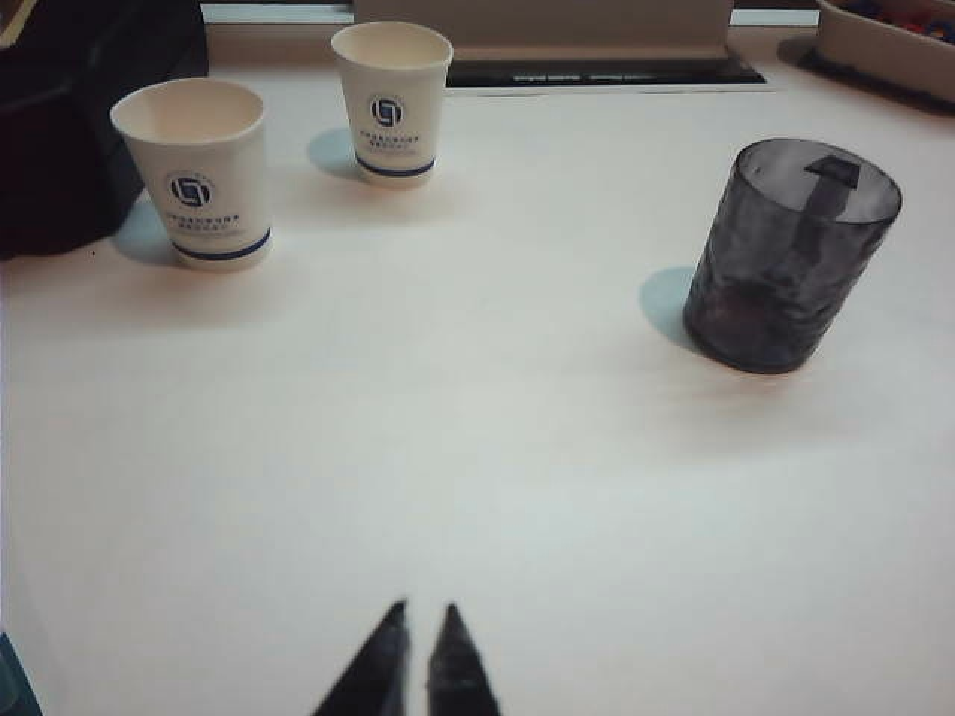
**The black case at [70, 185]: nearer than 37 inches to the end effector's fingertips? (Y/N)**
Y

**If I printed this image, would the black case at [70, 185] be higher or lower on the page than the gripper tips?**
higher

